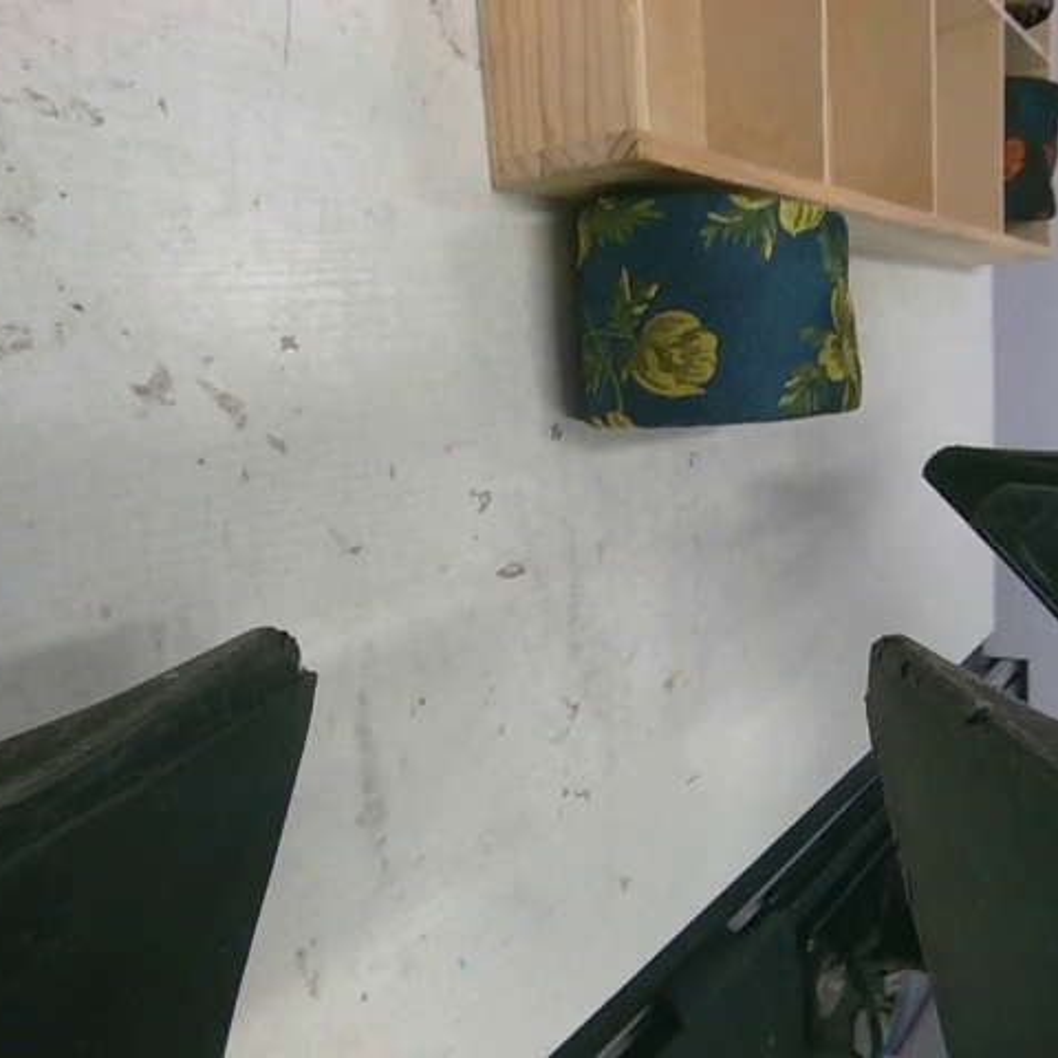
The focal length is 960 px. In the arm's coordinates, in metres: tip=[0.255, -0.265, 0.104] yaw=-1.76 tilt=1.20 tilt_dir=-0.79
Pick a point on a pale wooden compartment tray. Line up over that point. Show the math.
Pale wooden compartment tray: pixel (823, 100)
Going straight down, the gripper lands at: (228, 614)
Gap right in the picture ~ 0.178 m
Gap up in the picture ~ 0.161 m
Picture right, in the arm's axes = (cos(yaw), sin(yaw)) = (cos(-1.76), sin(-1.76)) = (-0.188, -0.982)
Picture up, in the arm's axes = (-sin(yaw), cos(yaw)) = (0.982, -0.188)
Move = gap right * picture right + gap up * picture up = 0.178 * (-0.188, -0.982) + 0.161 * (0.982, -0.188) = (0.125, -0.205) m
Target = tip + move = (0.255, -0.265) + (0.125, -0.205) = (0.380, -0.470) m
Length of the move = sqrt(0.125**2 + (-0.205)**2) = 0.240 m
Lined up before the move (within 0.02 m)? 0.240 >= 0.02, so no
